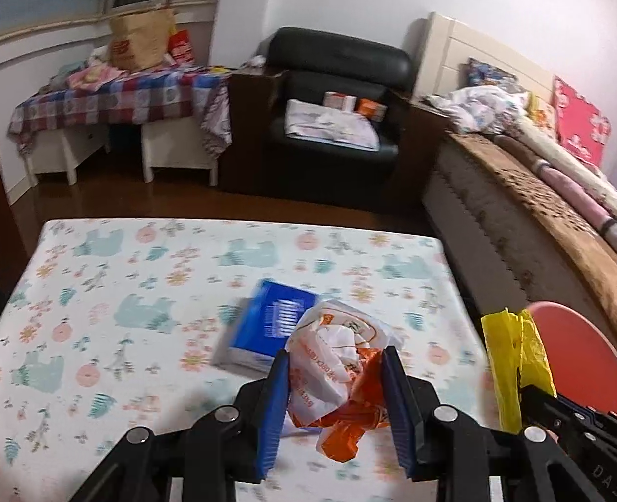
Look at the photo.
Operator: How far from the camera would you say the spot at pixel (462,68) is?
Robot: 140.4 centimeters
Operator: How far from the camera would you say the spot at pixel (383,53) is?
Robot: 140.6 centimeters
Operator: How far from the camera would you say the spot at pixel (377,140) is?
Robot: 118.7 centimeters
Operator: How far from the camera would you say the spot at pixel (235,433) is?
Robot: 7.0 centimeters
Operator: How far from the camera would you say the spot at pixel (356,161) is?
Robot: 117.6 centimeters
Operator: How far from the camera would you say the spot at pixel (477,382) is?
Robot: 22.6 centimeters
